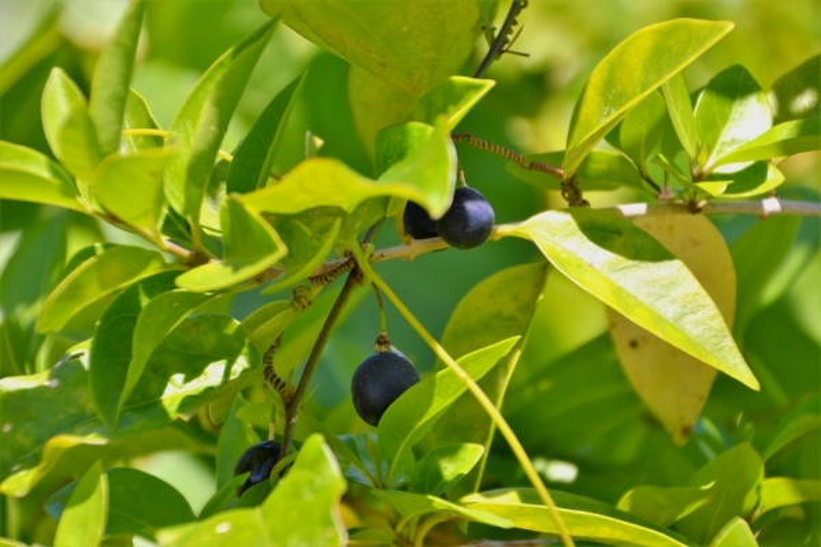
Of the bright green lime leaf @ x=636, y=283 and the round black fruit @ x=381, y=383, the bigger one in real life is the bright green lime leaf.
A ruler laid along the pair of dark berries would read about 13 mm.
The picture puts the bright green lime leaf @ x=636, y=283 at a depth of 198 mm.
